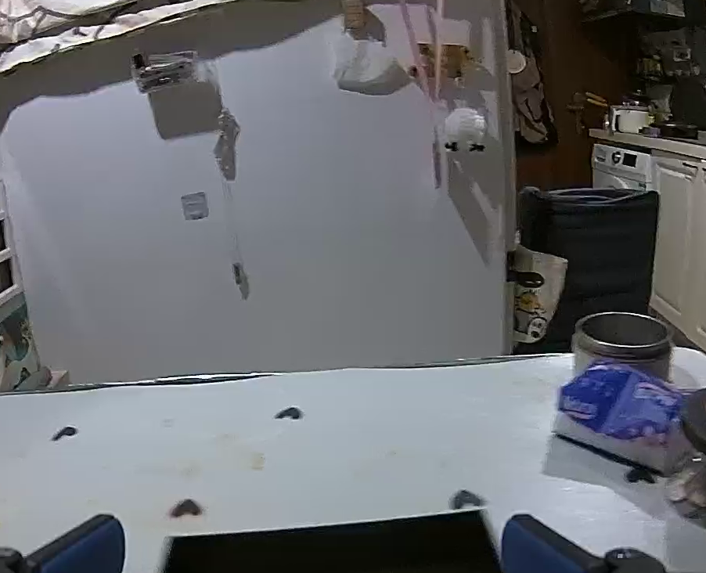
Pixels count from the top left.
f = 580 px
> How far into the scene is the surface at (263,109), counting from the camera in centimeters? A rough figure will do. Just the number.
121
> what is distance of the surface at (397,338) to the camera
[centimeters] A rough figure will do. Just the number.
135
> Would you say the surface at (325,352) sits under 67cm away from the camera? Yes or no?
no
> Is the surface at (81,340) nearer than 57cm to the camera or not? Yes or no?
no
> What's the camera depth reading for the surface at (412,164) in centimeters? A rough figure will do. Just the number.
124
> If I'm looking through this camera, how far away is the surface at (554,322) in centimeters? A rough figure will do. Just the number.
139
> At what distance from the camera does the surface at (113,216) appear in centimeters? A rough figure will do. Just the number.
127
